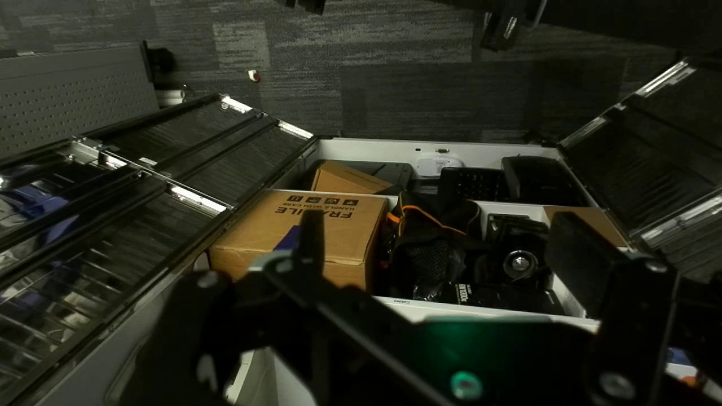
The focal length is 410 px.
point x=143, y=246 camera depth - 76cm
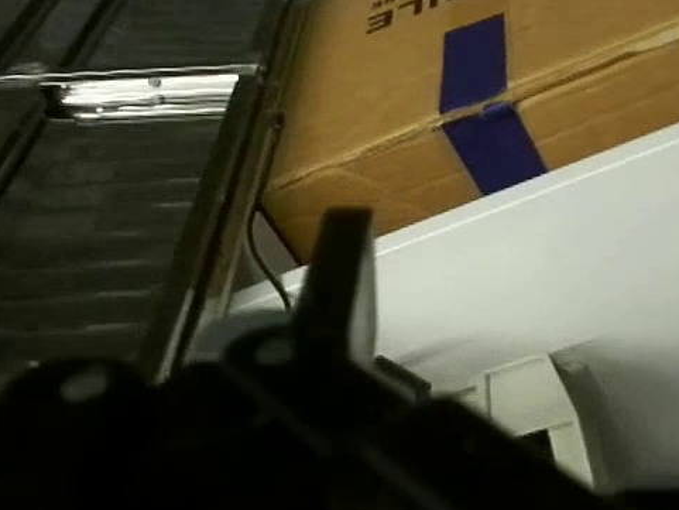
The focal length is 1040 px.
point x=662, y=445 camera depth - 65cm
